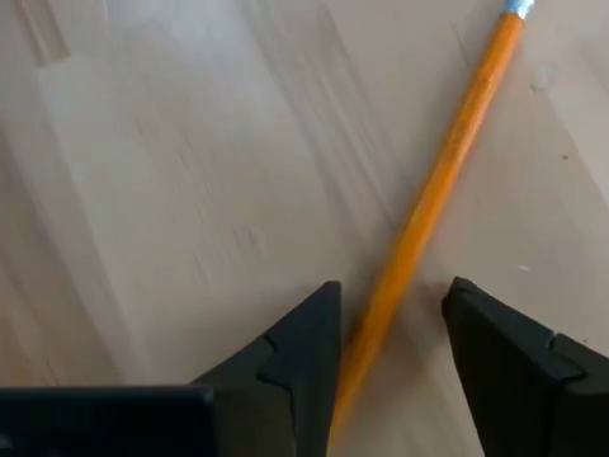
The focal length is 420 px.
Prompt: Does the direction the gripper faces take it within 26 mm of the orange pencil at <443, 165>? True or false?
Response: False.

